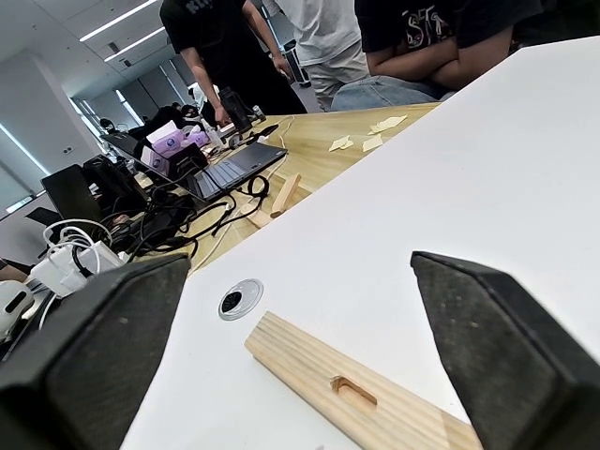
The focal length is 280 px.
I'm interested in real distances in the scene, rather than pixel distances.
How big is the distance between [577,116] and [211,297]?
1.499ft

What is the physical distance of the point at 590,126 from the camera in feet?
0.922

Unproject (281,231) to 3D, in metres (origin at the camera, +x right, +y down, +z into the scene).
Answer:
(-0.025, -0.015, 0.401)

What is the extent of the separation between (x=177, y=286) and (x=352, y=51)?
1.726m

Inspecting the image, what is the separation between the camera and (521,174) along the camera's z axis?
0.273 metres

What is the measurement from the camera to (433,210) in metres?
0.290

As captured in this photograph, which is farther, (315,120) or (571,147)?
(315,120)

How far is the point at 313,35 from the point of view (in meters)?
1.459

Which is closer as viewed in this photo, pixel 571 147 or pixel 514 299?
pixel 514 299

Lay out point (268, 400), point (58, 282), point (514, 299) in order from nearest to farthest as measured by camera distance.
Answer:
point (514, 299) → point (268, 400) → point (58, 282)

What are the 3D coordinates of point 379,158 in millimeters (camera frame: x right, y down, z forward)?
(123, -128, 437)

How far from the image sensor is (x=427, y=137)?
41.9 centimetres

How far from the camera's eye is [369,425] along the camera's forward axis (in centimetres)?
15.1

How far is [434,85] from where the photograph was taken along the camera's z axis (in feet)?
2.762

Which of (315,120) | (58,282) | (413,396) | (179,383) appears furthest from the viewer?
(315,120)

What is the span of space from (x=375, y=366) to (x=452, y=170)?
247mm

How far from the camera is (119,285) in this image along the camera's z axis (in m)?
0.066

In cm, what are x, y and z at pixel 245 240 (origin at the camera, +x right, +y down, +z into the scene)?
(-8.2, -0.2, 42.8)

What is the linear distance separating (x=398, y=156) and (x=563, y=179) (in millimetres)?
201

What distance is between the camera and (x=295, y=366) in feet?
0.655

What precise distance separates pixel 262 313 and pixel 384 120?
0.475 metres

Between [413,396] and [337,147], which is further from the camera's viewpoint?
[337,147]

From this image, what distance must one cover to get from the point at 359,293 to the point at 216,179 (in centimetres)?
64.9
